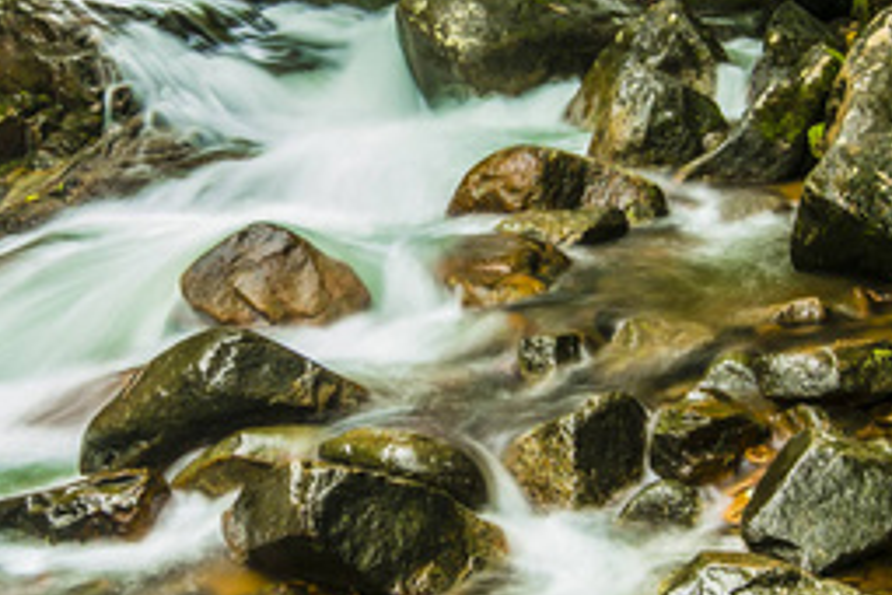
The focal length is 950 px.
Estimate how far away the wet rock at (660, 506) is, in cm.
366.0
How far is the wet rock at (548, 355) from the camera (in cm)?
491.0
